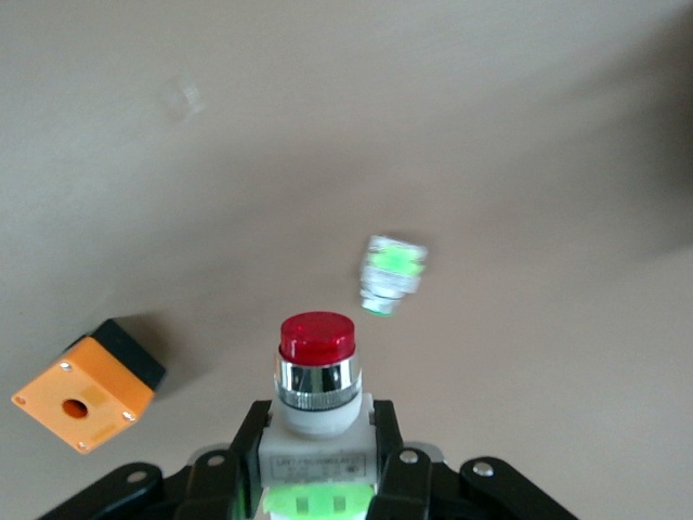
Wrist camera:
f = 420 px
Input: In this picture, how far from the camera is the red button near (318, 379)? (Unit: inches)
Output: approx. 4.9in
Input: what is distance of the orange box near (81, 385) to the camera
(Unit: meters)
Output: approx. 0.337m
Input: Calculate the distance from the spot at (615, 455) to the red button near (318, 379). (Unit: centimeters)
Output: approx. 47.4cm
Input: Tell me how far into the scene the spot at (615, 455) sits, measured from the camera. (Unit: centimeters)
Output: approx. 45.0cm
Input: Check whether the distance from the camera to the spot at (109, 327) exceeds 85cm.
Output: no
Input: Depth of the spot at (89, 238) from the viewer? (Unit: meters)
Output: approx. 0.353m
